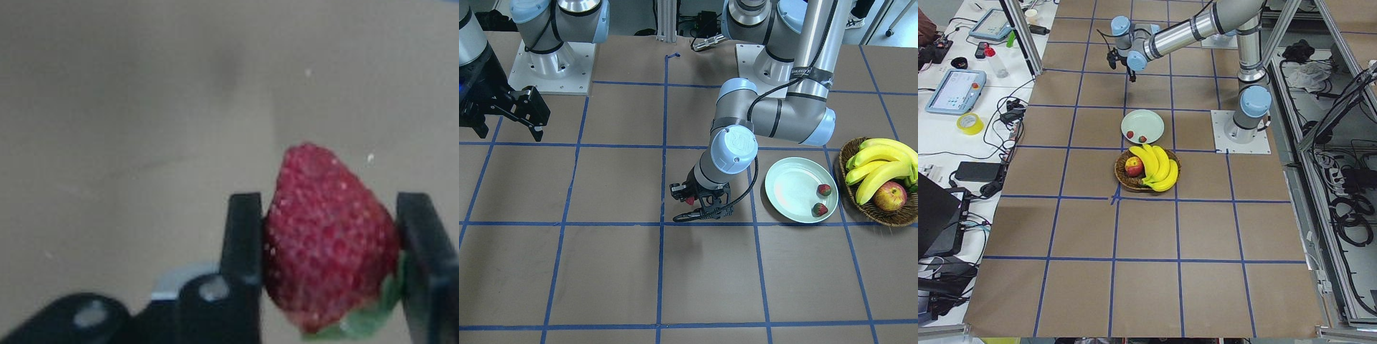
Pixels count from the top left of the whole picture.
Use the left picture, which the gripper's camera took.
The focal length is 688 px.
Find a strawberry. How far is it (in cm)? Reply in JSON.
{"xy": [328, 240], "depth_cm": 13.9}
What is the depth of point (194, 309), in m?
0.107
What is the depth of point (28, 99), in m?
0.167
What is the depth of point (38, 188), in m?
0.178
